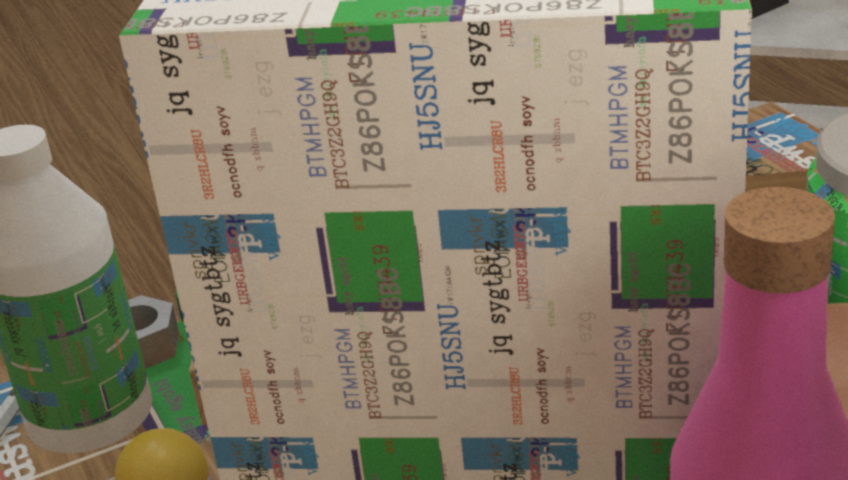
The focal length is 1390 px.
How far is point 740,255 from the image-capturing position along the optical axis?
389 mm

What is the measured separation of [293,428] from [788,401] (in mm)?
178

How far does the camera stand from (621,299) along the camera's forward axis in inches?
17.71

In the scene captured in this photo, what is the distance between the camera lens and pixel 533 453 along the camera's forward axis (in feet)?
1.605

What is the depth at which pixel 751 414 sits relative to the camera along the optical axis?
41.0 centimetres

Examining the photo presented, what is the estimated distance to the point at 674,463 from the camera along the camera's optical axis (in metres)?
0.441

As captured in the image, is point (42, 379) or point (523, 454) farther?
point (42, 379)

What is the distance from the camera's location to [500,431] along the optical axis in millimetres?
485

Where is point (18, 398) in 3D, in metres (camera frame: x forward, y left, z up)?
(0.690, 0.202, -0.079)

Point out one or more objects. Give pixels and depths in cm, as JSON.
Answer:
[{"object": "bottle", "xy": [63, 306], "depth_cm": 64.9}]

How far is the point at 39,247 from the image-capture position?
0.635 metres

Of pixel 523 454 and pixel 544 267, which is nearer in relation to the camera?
pixel 544 267

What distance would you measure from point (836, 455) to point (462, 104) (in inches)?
6.07

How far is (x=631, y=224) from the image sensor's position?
17.09 inches

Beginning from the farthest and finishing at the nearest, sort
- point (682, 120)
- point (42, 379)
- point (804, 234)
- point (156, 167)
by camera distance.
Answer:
point (42, 379) → point (156, 167) → point (682, 120) → point (804, 234)

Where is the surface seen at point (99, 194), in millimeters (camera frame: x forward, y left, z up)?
(2409, 564, 79)

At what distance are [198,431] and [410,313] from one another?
0.270 metres

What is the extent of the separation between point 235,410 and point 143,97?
0.410 ft
